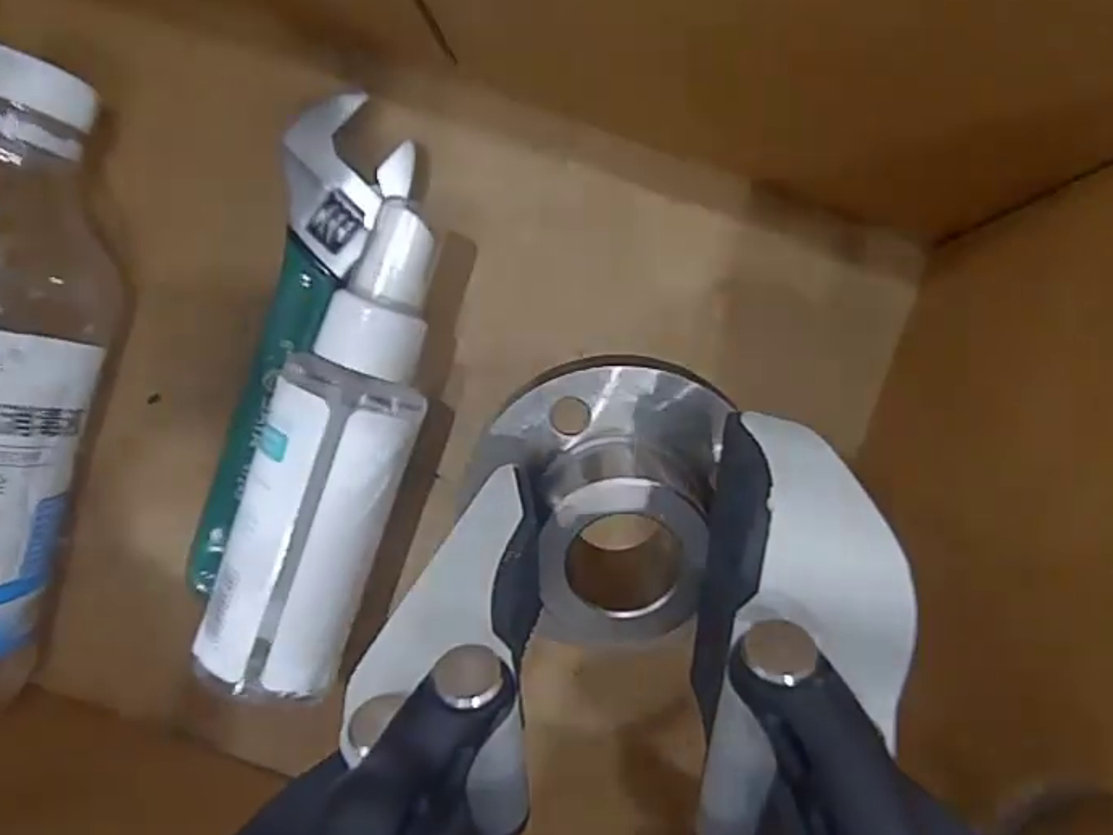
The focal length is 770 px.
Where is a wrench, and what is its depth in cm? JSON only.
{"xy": [329, 149], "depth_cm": 21.0}
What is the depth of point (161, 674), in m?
0.237
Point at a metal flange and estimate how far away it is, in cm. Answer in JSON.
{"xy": [599, 413], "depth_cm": 13.5}
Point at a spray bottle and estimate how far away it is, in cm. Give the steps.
Position in the image: (322, 471)
Edge pixels: (254, 695), (412, 196)
Span in pixels = √((412 − 254)² + (695 − 196)²) = 523 px
True span ≈ 13.9 cm
Depth = focal length × true span / span in pixels = 770 × 13.9 / 523 = 20.5 cm
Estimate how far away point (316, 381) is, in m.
0.195
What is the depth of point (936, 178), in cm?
16.0
